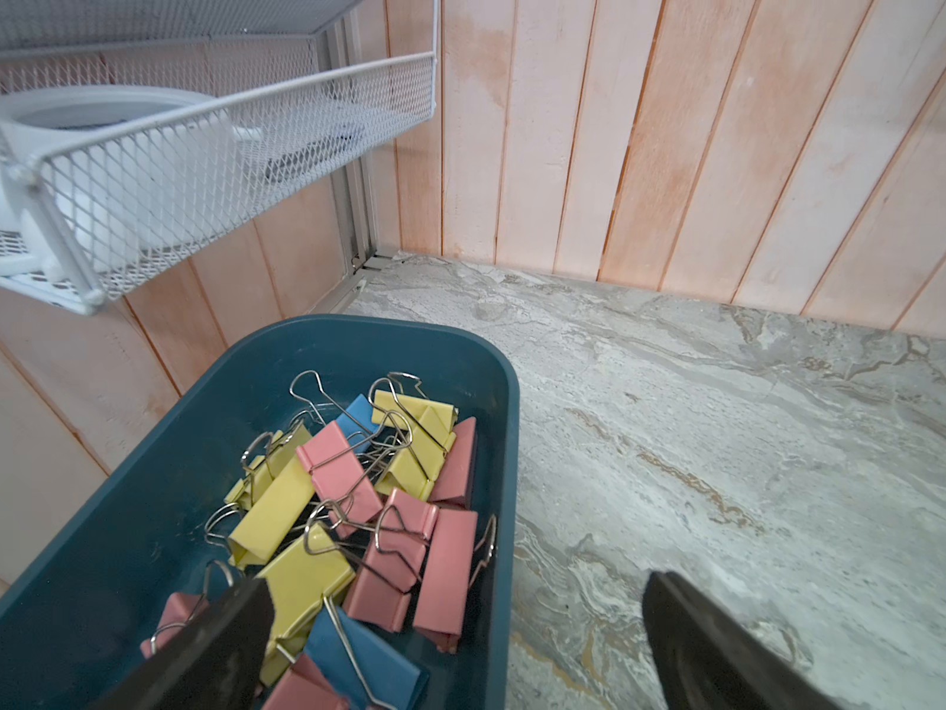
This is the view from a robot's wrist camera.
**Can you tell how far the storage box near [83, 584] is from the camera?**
The camera sees the storage box near [83, 584] at a depth of 15.4cm.

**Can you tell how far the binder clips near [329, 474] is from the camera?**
The camera sees the binder clips near [329, 474] at a depth of 20.9cm.

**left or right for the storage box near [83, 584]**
Relative to the end effector, the storage box near [83, 584] falls on the left.

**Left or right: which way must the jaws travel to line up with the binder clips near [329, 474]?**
The side of the gripper that the binder clips near [329, 474] is on is the left.

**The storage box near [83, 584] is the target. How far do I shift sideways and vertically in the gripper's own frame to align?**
The sideways and vertical offset from the gripper's axis to the storage box near [83, 584] is 14.5cm left and 5.3cm down.

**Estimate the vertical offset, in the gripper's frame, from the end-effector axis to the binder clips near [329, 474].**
In the gripper's own frame, the vertical correction needed to align with the binder clips near [329, 474] is 5.5cm down.

